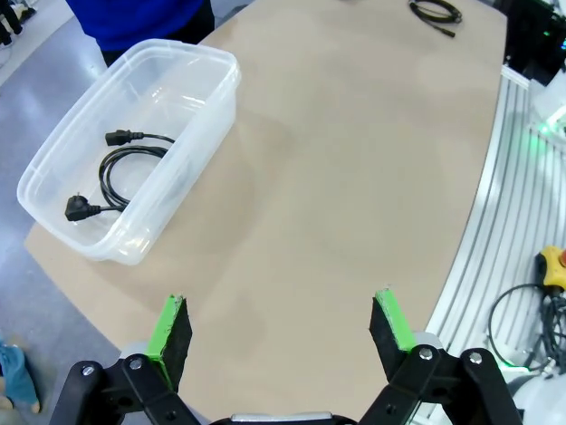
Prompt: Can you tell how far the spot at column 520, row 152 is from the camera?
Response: 26.1 in.

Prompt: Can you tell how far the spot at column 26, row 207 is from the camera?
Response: 13.0 in.

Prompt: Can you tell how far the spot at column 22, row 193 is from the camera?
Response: 13.5 in.

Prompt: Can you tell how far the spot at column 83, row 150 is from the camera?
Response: 17.4 in.

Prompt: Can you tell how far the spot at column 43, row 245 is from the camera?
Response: 17.0 in.

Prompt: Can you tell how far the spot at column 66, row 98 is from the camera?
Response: 72.4 in.

